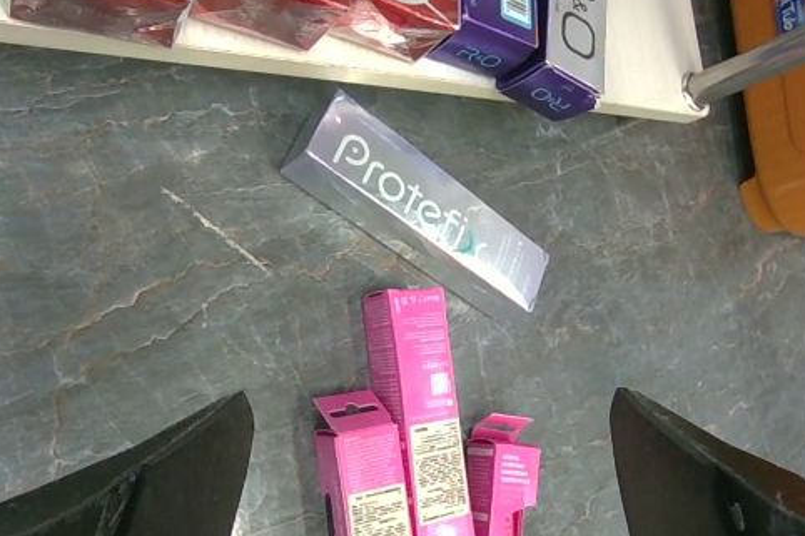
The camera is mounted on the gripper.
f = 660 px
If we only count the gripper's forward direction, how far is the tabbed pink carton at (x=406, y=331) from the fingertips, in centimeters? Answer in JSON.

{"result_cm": 14.5}

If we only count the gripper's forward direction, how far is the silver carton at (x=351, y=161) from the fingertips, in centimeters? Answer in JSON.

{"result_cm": 20.4}

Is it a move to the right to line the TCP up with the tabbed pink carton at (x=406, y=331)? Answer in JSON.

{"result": false}

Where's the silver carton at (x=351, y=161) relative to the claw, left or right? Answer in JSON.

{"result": "left"}

